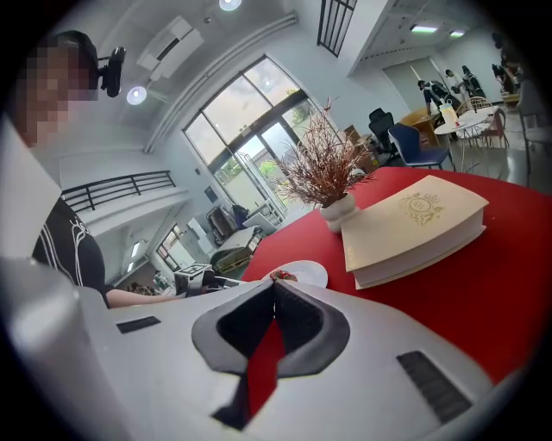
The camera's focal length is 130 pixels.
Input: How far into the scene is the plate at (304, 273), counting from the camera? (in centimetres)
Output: 26.1 cm
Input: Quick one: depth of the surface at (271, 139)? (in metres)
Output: 3.132 m
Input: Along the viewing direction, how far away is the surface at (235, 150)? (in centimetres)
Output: 331.7 cm
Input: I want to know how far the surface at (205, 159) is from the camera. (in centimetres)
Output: 348.4 cm
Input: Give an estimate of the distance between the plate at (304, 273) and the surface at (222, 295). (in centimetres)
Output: 21.8 cm
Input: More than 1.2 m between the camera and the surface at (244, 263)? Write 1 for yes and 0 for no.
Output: 1
